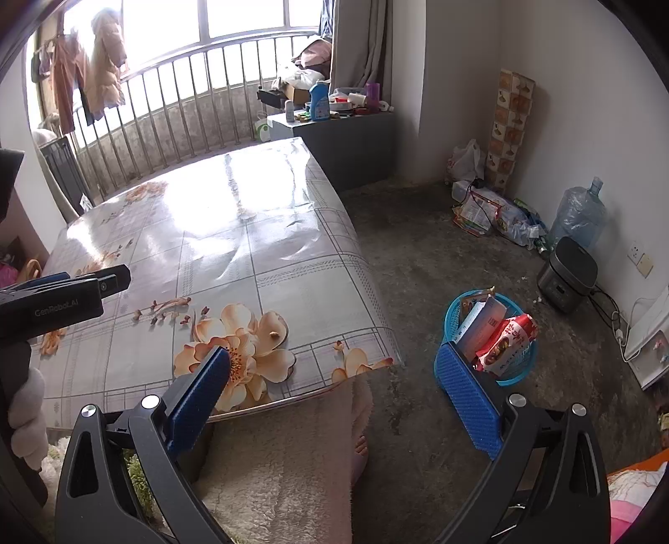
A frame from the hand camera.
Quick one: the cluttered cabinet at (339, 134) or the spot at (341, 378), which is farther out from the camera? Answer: cluttered cabinet at (339, 134)
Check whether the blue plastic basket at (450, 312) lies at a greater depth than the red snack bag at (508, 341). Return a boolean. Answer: true
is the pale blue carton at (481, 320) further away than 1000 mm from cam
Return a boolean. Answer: false
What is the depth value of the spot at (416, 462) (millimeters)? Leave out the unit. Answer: 494
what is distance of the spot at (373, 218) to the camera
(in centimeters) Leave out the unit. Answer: 116.6
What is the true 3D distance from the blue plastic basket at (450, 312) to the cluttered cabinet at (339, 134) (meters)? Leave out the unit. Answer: 0.948
